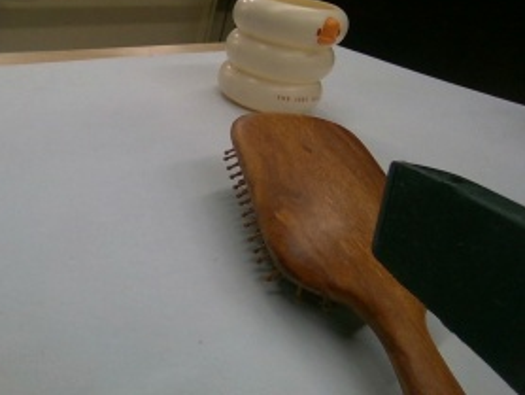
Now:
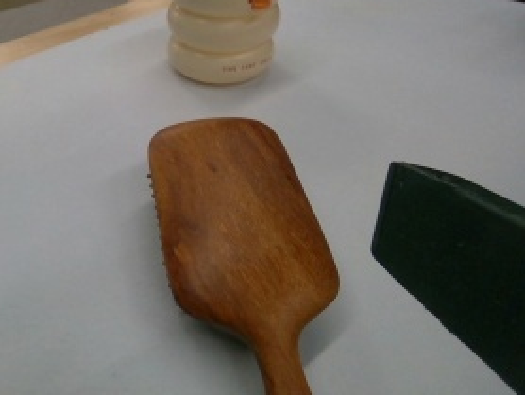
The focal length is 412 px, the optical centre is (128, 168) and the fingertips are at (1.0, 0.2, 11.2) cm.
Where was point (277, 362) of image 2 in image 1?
[411, 336]
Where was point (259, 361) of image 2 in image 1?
[383, 336]
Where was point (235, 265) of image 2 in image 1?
[348, 234]
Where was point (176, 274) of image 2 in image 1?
[280, 237]
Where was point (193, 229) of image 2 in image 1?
[295, 197]
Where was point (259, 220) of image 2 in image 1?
[365, 199]
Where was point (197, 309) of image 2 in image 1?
[309, 272]
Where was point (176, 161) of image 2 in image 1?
[267, 139]
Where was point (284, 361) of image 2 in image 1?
[418, 336]
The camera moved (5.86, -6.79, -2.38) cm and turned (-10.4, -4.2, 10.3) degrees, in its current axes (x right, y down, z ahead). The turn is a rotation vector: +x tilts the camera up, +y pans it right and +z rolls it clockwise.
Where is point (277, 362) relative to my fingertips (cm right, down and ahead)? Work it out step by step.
Match in image 1: (411, 336)
Lens distortion: small
Corrected for the turn = (411, 336) rotated by (10.4, 4.2, -10.3) degrees = (463, 206)
Disparity in x = 463 - 277 = 186 px
Pixels from centre = 463 - 128 = 335 px
Depth = (focal length * move right - pixels from centre * move ahead) / disparity = (412 * 5.86 - 335 * (-2.38)) / 186 = (2414.32 - (-797.3)) / 186 = 3211.62 / 186 = 17.3 cm
Right of the camera = (x - centre x) * depth / focal length = (277 - 128) * 17.3 / 412 = 6.3 cm
Down from the camera = (y - centre y) * depth / focal length = (362 - 168) * 17.3 / 412 = 8.1 cm
Offset = (right, down, depth) - fingertips = (6.3, 8.1, 17.3) - (1.0, 0.2, 11.2) = (5.3, 7.9, 6.1) cm
If I closed now, would that point be between the fingertips? no
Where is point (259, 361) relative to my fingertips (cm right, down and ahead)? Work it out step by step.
Match in image 1: (383, 336)
Lens distortion: small
Corrected for the turn = (383, 336) rotated by (10.4, 4.2, -10.3) degrees = (433, 210)
Disparity in x = 433 - 259 = 174 px
Pixels from centre = 433 - 128 = 305 px
Depth = (focal length * move right - pixels from centre * move ahead) / disparity = (412 * 5.86 - 305 * (-2.38)) / 174 = (2414.32 - (-725.9)) / 174 = 3140.22 / 174 = 18.0 cm
Right of the camera = (x - centre x) * depth / focal length = (259 - 128) * 18.0 / 412 = 5.7 cm
Down from the camera = (y - centre y) * depth / focal length = (361 - 168) * 18.0 / 412 = 8.4 cm
Offset = (right, down, depth) - fingertips = (5.7, 8.4, 18.0) - (1.0, 0.2, 11.2) = (4.7, 8.2, 6.8) cm
If I closed now, would that point be between the fingertips? no
